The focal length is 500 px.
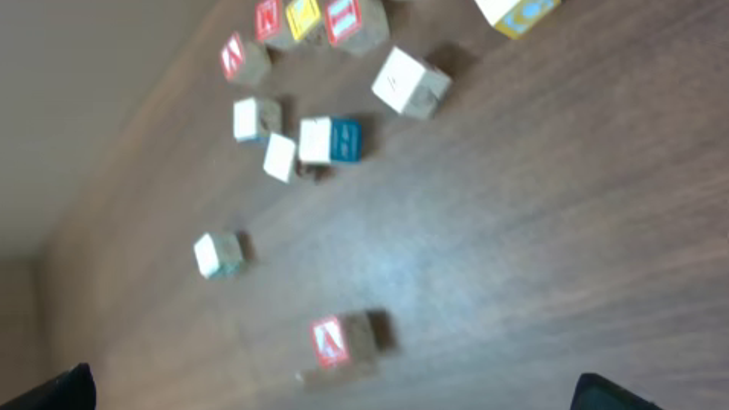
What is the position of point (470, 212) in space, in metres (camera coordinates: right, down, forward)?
(0.063, 0.005, 0.301)

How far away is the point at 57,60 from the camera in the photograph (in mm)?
494

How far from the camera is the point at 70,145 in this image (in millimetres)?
638

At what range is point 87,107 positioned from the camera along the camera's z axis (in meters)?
0.58

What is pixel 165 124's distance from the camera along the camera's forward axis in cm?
56.7

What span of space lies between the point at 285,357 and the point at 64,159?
0.47 metres

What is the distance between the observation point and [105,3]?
45.3 centimetres

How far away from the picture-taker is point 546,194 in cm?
27.1

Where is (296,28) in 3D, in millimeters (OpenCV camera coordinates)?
(-51, -132, 368)

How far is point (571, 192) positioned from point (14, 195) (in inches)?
30.27

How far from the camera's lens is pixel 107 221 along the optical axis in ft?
2.23

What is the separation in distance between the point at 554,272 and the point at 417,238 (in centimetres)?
9.0

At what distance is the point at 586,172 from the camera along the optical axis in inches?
10.15

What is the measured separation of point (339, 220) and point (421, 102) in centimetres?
11.2

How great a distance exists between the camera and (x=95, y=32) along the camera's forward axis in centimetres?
48.1

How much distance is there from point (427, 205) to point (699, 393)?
16.7cm

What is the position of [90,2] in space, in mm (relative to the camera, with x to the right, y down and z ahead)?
(-255, -189, 445)

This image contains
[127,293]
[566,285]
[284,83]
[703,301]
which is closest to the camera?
[703,301]

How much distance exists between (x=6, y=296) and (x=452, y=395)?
94.1cm

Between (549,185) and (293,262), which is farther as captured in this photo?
(293,262)

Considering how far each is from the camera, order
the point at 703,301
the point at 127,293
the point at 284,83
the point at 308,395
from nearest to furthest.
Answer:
the point at 703,301
the point at 308,395
the point at 284,83
the point at 127,293

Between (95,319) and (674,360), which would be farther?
(95,319)

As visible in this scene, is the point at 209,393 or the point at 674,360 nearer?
the point at 674,360
